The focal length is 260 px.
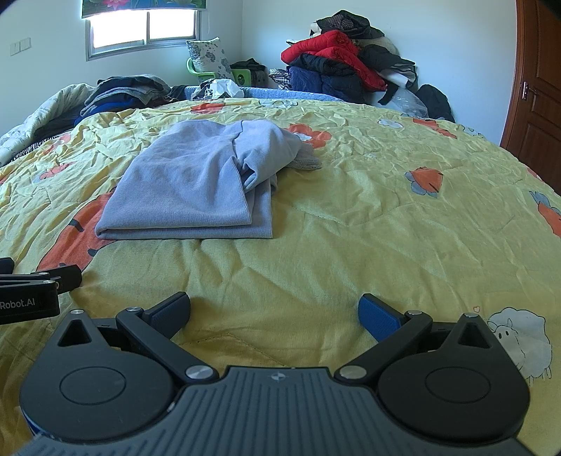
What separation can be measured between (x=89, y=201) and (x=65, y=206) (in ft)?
0.11

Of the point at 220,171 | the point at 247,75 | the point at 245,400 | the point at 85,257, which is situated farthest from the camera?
the point at 247,75

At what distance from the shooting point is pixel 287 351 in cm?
12.6

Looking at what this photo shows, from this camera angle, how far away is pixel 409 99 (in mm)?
1354

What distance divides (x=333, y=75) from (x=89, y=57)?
1845 millimetres

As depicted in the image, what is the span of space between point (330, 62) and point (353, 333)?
156.2 cm

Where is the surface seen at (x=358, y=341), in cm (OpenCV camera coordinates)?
(4.5, 5.9, 13.0)

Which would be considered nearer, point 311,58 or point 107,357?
point 107,357

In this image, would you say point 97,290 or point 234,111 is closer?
point 97,290

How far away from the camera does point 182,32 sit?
1795mm

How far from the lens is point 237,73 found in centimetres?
208.6

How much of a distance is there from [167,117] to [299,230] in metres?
0.44

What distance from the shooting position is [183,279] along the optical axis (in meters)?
0.16

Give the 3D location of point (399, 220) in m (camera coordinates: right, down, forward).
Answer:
(0.109, -0.013, 0.215)

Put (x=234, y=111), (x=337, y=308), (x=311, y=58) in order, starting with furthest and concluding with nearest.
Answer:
1. (x=311, y=58)
2. (x=234, y=111)
3. (x=337, y=308)

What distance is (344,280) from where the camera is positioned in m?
0.16

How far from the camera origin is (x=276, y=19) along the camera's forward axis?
194.6cm

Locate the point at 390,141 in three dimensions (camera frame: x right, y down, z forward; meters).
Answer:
(0.202, -0.164, 0.412)

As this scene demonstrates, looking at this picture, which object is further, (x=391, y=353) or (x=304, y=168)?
(x=304, y=168)

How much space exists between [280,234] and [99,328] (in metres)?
0.15

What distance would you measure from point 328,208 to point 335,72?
4.715 ft

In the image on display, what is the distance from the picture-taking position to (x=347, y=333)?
0.13m

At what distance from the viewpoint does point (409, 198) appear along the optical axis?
0.25 m
